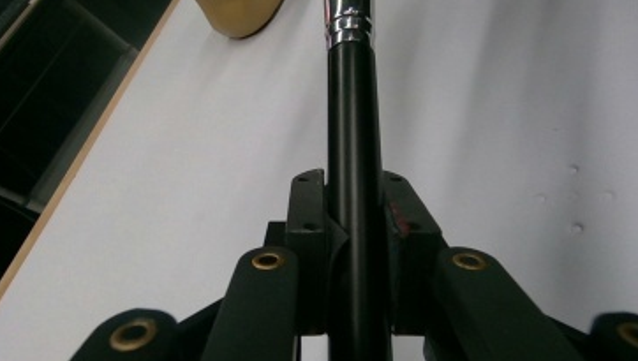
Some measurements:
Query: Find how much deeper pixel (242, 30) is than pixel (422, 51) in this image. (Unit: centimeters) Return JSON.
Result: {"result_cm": 10.9}
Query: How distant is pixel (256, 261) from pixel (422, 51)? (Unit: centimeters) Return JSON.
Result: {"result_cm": 17.5}
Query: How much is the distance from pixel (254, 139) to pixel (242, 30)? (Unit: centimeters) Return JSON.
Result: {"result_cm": 12.0}
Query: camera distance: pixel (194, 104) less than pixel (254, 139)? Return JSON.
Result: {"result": false}
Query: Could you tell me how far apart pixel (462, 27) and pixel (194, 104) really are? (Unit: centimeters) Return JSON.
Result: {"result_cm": 22.2}
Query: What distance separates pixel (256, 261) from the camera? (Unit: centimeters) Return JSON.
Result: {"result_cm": 7.1}
